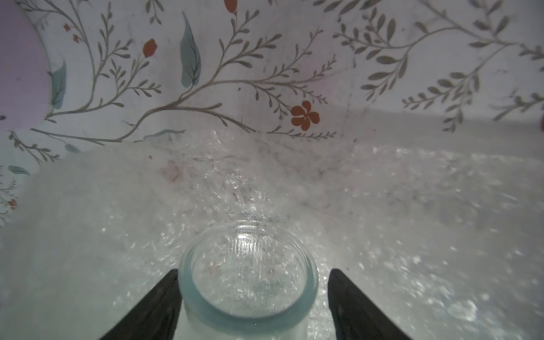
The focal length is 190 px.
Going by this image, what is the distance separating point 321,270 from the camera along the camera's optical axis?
130 mm

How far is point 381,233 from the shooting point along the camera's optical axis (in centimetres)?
11.8

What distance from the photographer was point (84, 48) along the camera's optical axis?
10.9 cm

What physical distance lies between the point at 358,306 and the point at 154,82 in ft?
0.475

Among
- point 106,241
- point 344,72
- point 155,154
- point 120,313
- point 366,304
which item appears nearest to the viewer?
point 366,304

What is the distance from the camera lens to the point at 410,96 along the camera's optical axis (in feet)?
0.319

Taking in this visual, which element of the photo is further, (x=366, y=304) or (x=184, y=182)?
(x=184, y=182)

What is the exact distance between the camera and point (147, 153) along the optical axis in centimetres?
12.5

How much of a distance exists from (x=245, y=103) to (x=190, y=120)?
3.6 centimetres

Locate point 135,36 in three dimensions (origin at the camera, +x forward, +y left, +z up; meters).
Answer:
(0.104, 0.078, 0.071)

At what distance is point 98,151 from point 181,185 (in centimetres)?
6.6

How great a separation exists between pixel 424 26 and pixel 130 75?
153 mm

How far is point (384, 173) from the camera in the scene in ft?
0.356

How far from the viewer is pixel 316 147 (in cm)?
11.0

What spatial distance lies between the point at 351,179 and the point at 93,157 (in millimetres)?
175

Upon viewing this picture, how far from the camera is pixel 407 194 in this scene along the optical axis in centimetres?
11.0

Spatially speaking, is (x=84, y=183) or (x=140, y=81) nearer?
(x=140, y=81)

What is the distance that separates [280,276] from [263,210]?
1.89 inches

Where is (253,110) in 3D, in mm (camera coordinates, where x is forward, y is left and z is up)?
(110, 11, 32)

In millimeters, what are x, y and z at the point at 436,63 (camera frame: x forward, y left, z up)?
(92, -73, 45)

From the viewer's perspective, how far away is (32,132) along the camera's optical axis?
131 mm

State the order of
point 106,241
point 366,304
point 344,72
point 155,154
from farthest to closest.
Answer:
point 106,241
point 155,154
point 344,72
point 366,304
